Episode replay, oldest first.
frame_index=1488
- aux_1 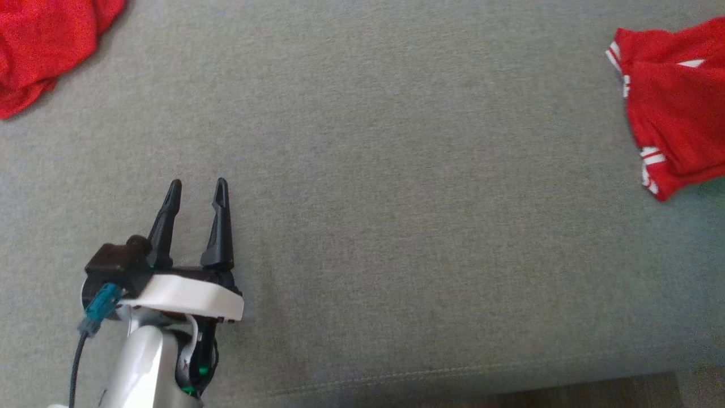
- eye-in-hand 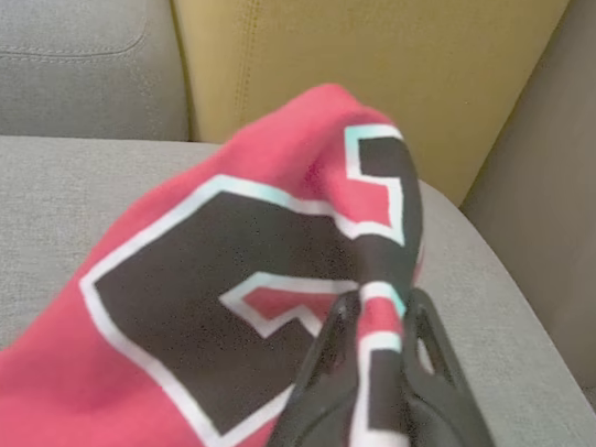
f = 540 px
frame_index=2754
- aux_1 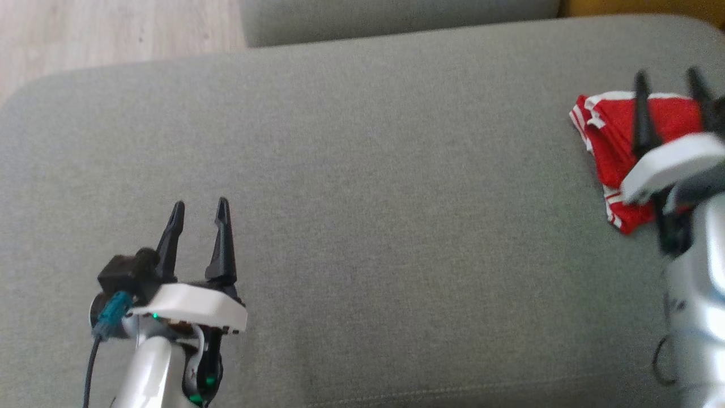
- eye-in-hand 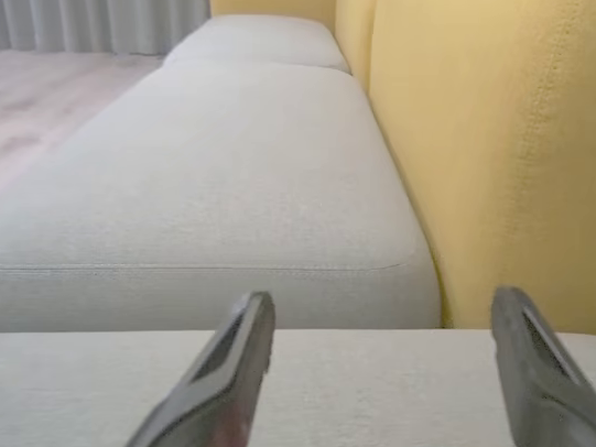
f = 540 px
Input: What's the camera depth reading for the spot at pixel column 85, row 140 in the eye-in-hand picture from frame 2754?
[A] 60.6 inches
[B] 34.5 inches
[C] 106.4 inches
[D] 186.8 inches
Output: B
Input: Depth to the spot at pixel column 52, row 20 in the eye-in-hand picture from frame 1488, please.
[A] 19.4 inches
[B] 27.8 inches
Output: A
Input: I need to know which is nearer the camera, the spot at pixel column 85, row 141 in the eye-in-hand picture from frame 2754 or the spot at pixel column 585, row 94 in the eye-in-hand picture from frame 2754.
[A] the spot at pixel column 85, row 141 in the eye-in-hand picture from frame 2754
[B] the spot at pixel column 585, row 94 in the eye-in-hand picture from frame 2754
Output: B
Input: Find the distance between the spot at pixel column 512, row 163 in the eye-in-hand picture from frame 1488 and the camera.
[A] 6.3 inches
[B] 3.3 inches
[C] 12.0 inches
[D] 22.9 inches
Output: D
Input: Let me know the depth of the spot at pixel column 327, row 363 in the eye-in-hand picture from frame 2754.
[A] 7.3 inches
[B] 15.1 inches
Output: B
